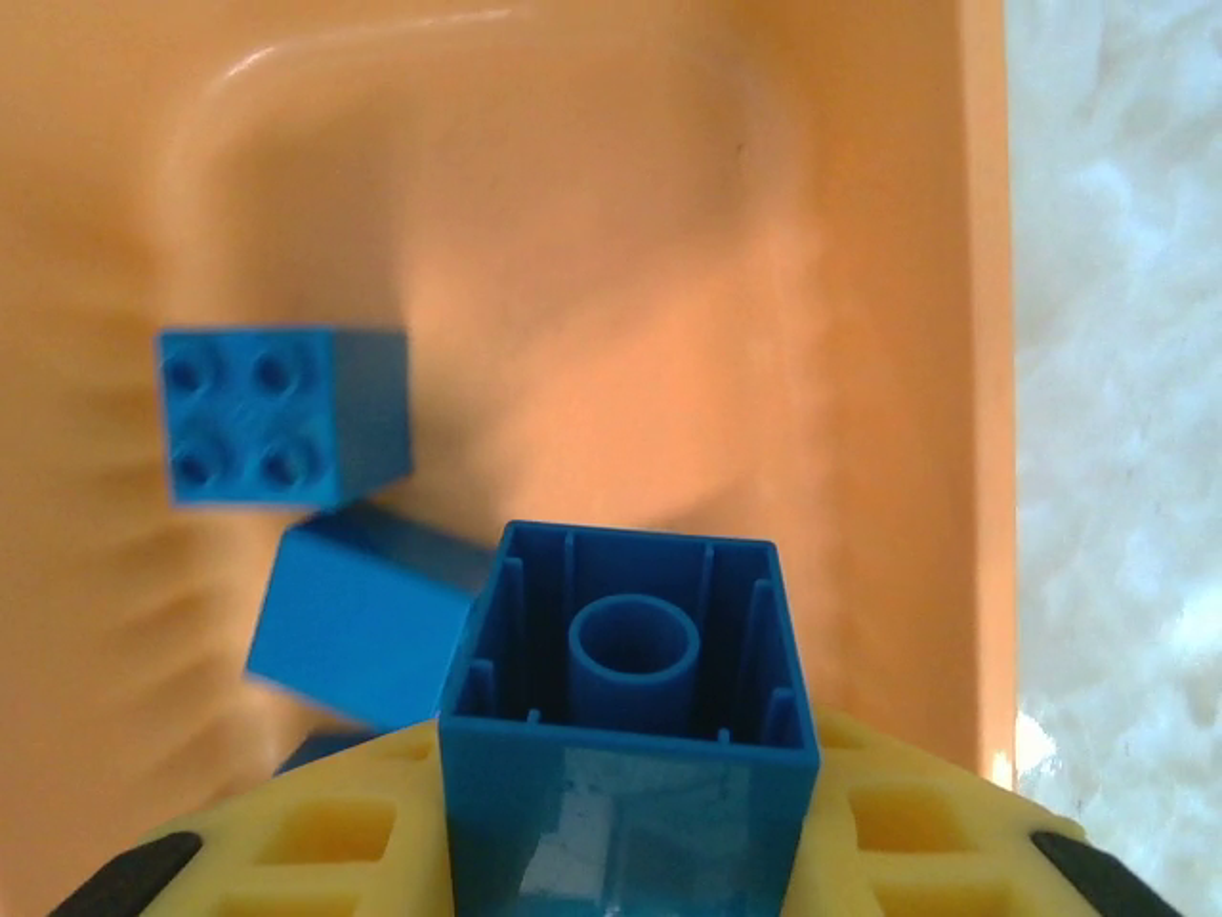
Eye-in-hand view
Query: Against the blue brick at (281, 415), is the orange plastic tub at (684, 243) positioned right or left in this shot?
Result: right
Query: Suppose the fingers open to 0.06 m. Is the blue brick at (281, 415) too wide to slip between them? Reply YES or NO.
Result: NO
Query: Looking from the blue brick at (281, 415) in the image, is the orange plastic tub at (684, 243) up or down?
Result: up
